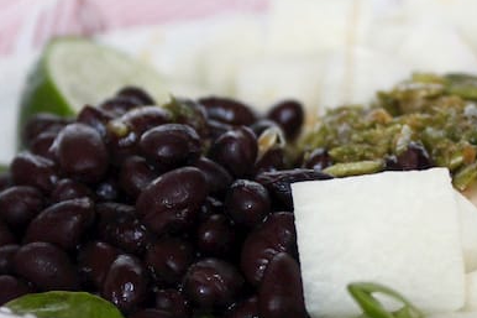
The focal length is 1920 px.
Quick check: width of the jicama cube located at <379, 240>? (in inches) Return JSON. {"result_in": 0.9}
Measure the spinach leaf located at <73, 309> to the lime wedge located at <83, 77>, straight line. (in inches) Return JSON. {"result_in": 4.3}
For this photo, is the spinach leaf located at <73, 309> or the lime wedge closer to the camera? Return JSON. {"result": "spinach leaf"}
